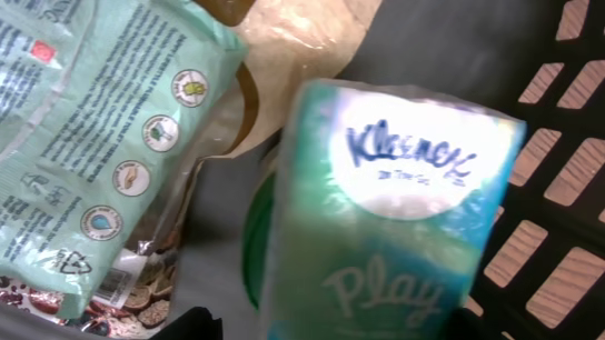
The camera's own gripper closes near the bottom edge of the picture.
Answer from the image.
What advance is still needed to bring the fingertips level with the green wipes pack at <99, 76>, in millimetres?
56 mm
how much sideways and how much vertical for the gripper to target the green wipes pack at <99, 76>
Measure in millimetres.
74 mm left, then 57 mm up
